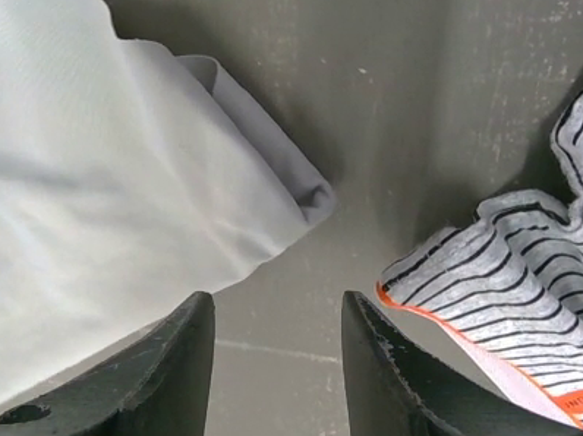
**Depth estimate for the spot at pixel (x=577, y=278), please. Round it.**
15 centimetres

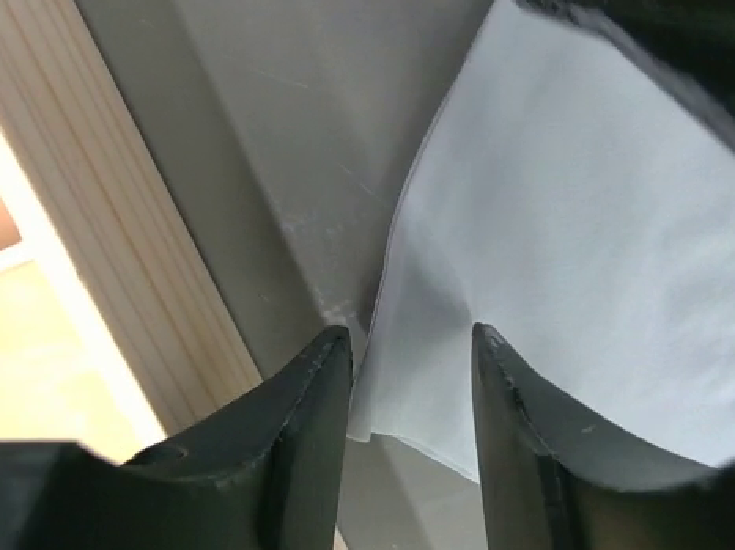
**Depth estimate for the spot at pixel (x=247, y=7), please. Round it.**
15 centimetres

